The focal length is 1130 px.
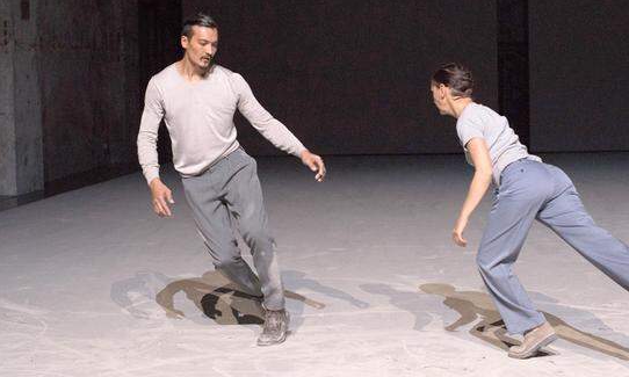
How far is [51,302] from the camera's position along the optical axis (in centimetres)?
692

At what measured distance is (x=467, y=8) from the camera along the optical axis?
20377mm

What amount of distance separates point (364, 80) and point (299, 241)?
11547 millimetres

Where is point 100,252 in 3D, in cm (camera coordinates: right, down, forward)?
(-170, 51, 903)

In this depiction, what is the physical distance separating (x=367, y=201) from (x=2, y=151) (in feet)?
14.5

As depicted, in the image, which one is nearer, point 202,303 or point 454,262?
point 202,303

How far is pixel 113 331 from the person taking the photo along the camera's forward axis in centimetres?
603

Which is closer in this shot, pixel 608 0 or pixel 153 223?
pixel 153 223

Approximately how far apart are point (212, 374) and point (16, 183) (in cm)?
919

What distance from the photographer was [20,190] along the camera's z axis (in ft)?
45.2

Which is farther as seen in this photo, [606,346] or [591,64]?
[591,64]

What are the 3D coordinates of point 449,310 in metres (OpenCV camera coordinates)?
(0.76, 0.69, 6.39)

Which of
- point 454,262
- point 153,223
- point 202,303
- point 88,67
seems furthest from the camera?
point 88,67

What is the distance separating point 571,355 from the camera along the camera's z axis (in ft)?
17.1

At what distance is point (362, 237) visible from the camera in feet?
31.6

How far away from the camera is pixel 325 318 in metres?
6.26

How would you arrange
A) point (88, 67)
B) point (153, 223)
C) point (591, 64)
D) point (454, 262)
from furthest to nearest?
point (591, 64) > point (88, 67) > point (153, 223) > point (454, 262)

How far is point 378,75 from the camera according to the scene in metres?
20.6

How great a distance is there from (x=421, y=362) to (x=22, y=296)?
3.02 meters

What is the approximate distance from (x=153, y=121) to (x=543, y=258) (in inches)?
140

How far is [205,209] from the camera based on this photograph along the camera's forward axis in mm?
5897

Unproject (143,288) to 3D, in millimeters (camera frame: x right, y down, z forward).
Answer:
(-1104, 644, 7331)

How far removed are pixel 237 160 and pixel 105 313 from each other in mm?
1339
